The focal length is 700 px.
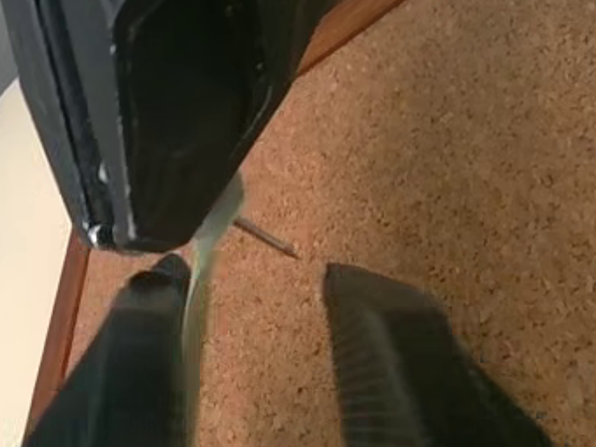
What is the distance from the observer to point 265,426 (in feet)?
0.539

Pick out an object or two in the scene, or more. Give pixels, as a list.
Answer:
- thin metal pin (265, 235)

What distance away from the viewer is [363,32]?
216 millimetres

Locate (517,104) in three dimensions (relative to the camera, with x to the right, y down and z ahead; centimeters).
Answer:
(4.8, -2.6, 15.9)

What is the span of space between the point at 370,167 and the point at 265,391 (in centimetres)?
6.4

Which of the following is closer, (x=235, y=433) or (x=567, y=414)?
(x=567, y=414)

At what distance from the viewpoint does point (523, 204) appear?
0.476ft

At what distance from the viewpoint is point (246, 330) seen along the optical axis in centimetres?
18.6

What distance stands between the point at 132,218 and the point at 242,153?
0.014 metres

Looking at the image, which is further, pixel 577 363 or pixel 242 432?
pixel 242 432

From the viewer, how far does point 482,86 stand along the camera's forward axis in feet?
0.553

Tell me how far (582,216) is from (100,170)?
101 millimetres

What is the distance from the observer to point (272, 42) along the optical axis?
0.217 ft

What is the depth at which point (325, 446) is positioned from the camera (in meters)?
0.149

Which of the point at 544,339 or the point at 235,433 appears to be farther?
the point at 235,433

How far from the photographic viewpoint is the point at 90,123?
6.0 centimetres

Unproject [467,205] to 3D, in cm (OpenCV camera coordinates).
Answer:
(3.6, -0.4, 15.5)
